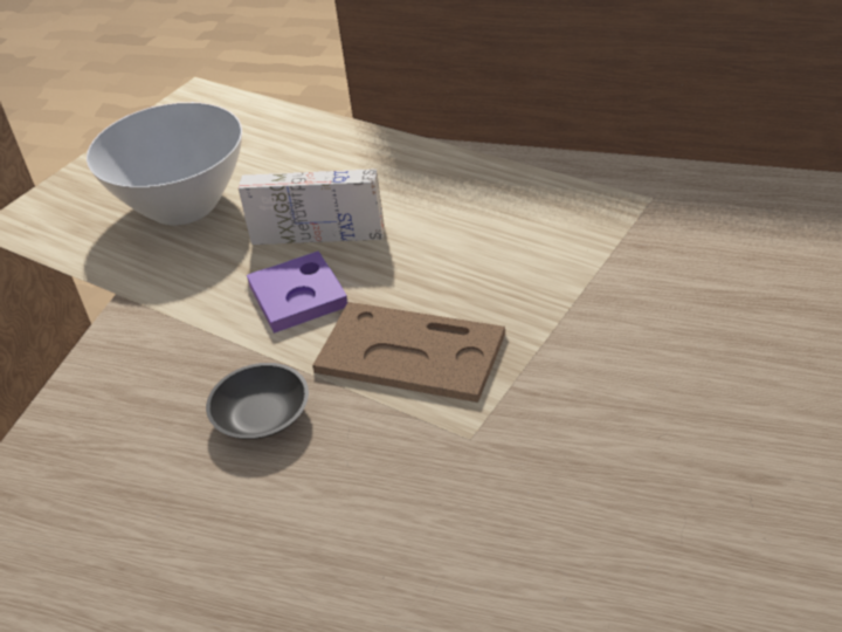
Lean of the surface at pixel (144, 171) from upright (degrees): 34°
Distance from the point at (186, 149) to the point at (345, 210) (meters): 0.228 m
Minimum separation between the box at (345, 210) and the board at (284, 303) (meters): 0.030 m
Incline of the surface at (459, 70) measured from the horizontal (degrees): 90°
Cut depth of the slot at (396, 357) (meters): 0.004 m
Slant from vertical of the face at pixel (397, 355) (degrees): 90°
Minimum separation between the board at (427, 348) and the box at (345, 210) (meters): 0.100 m
